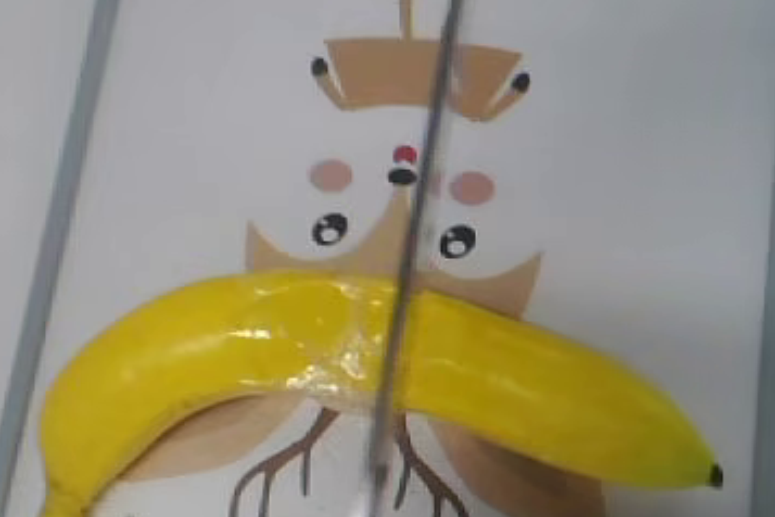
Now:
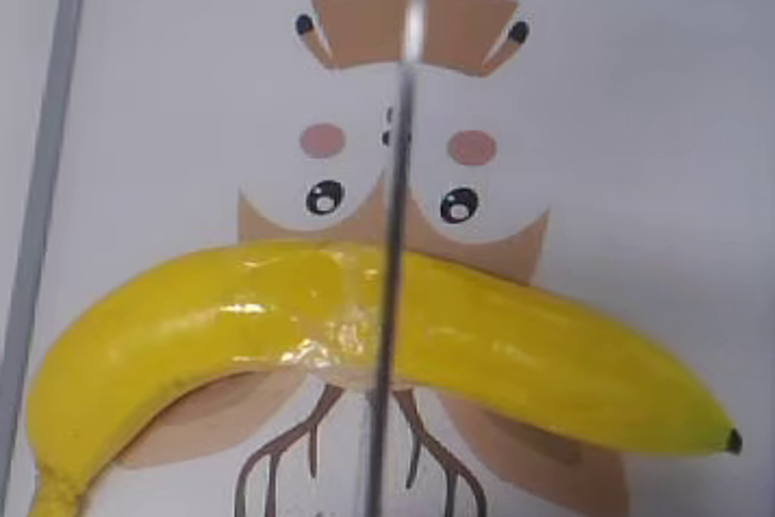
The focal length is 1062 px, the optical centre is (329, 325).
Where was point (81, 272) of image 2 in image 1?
[93, 293]
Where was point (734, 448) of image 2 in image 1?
[716, 482]
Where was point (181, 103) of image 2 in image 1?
[196, 135]
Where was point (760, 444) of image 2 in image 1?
[737, 480]
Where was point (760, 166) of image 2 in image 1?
[744, 217]
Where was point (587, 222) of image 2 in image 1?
[579, 264]
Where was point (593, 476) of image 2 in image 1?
[578, 506]
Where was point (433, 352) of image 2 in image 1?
[431, 382]
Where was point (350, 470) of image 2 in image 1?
[346, 492]
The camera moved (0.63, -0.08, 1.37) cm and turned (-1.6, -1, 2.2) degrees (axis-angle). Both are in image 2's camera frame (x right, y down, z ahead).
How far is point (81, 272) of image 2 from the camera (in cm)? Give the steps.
Same point in image 1: (93, 293)
Lens distortion: small
Corrected for the turn = (93, 293) rotated by (1.6, 1, -2.2) degrees = (111, 272)
Shift in x = 111 − 81 = 30 px
Pixels from centre = 111 − 329 = -218 px
Depth = (focal length × move right − pixels from centre × move ahead) / shift = (1062 × 0.63 − (-218) × 1.37) / 30 = (669.06 − (-298.66)) / 30 = 967.72 / 30 = 32.3 cm
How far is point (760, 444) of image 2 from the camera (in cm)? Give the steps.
Same point in image 1: (737, 480)
Lens distortion: small
Corrected for the turn = (737, 480) rotated by (1.6, 1, -2.2) degrees = (762, 435)
Shift in y = 435 − 444 = -9 px, too small to triangulate
Estimated depth ≈ 27.7 cm
